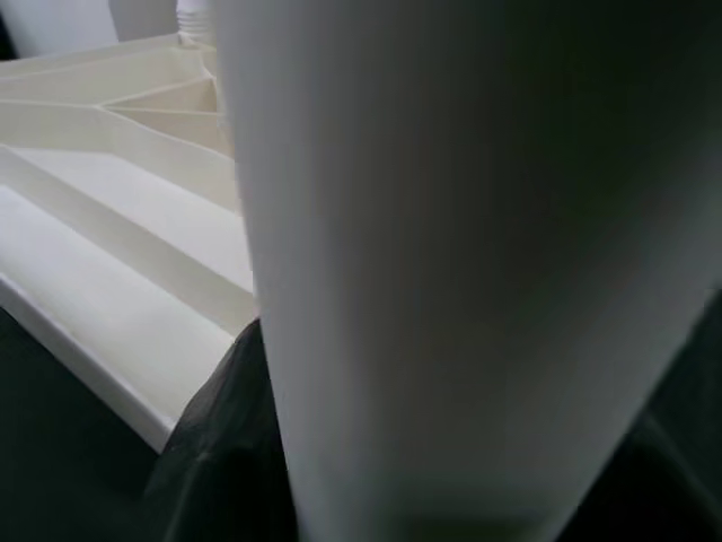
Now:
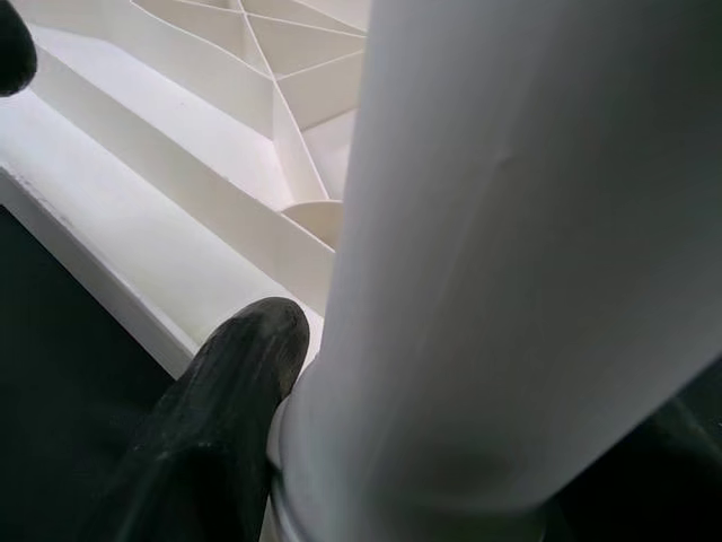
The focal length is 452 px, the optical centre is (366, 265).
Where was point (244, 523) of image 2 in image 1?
out of view
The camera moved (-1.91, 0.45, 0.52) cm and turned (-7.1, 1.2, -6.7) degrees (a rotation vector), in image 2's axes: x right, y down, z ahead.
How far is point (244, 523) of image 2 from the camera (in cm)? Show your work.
In image 1: out of view, so can't triangulate
Depth by eye ~ 5.8 cm
